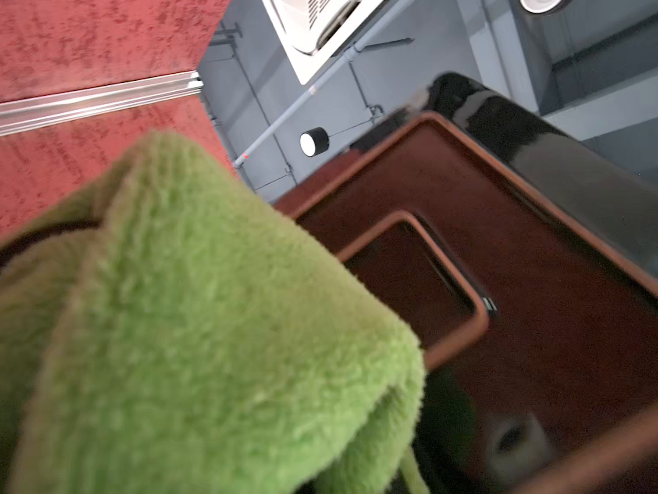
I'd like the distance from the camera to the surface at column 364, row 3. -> Somewhere near 148.1 cm.
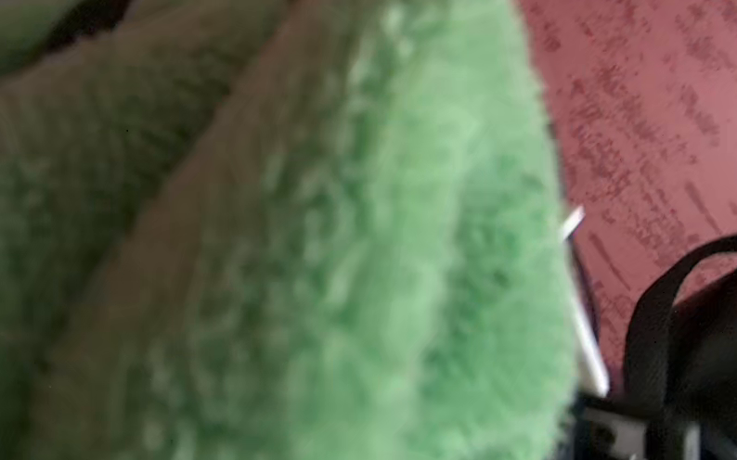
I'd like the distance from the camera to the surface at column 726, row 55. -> Somewhere near 63.3 cm.
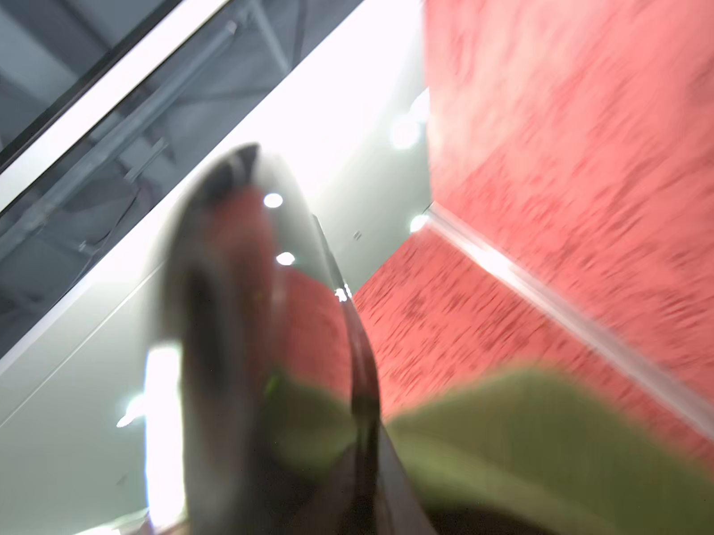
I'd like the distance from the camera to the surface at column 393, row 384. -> Somewhere near 70.5 cm.
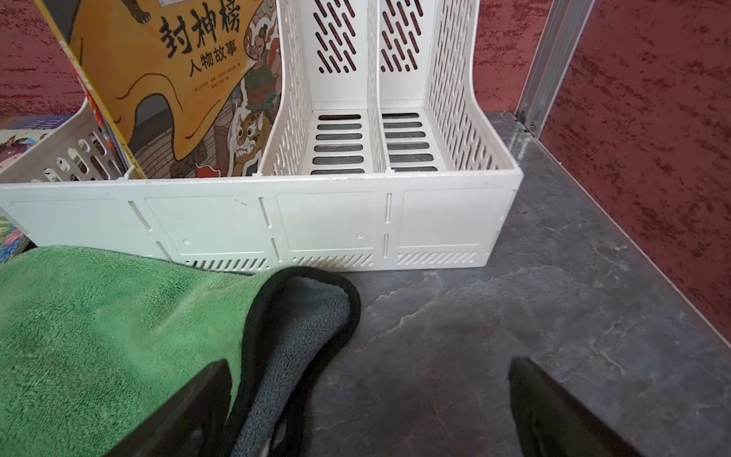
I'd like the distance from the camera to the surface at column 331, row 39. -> Somewhere near 34.7 cm.
